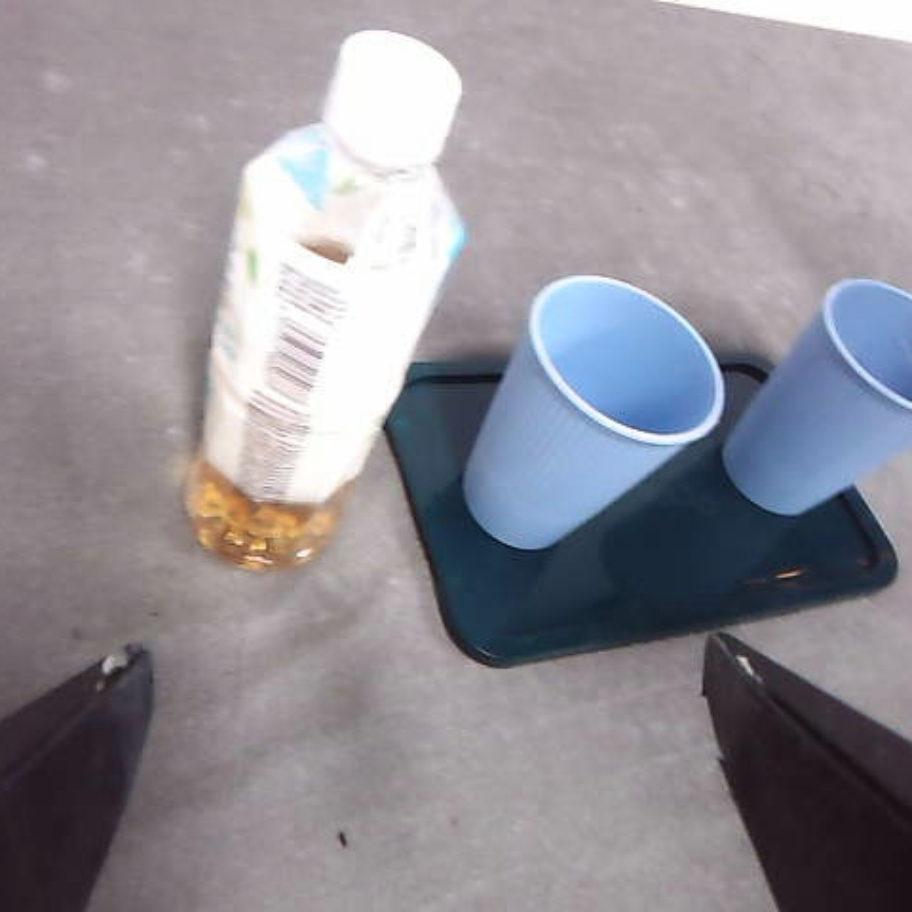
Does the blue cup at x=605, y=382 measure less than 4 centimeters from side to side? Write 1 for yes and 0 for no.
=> 0
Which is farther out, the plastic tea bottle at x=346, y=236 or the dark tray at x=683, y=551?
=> the dark tray
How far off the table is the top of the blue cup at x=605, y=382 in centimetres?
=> approx. 10.8 centimeters
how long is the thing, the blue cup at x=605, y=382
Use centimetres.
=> approx. 11.6 centimeters
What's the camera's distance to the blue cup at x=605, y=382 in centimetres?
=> approx. 37.9 centimeters
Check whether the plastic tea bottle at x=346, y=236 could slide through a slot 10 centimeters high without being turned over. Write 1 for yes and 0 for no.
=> 0
